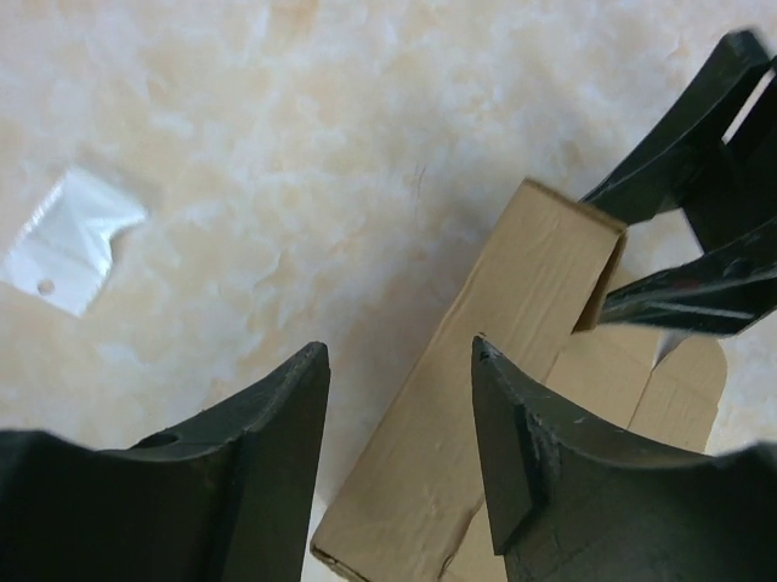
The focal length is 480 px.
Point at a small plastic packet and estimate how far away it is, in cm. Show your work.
Location: (57, 261)
Endpoints: (36, 296), (110, 184)
Span in the image = √((110 - 36)² + (296 - 184)²) = 134 px
Physical span ≈ 7.1 cm
Depth = focal length · physical span / span in the image = 480 · 7.1 / 134 = 25.4 cm
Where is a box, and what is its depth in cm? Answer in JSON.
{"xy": [406, 520], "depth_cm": 17.5}
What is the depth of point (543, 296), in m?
0.20
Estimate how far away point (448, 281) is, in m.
0.29
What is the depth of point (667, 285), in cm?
20.8
